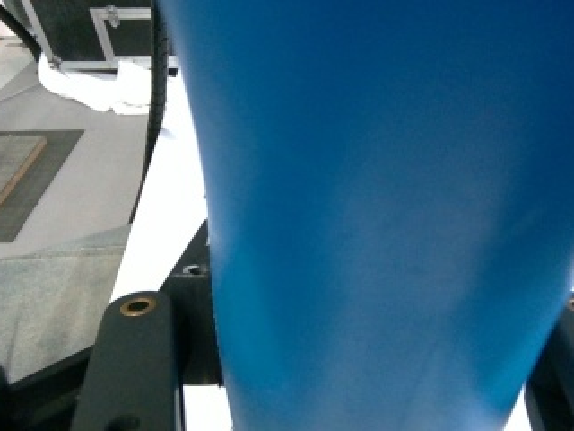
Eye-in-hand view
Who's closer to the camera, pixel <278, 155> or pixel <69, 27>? pixel <278, 155>
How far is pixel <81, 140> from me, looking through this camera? 1.50 metres
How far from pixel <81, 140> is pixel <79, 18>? 0.49 metres
